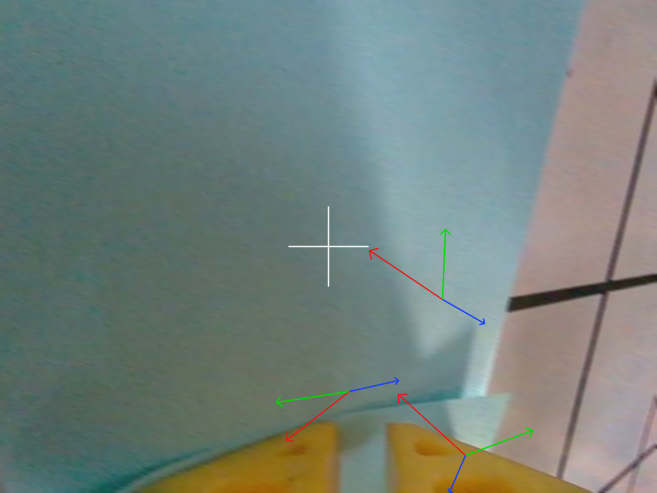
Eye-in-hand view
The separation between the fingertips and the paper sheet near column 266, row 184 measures 5.2 cm.
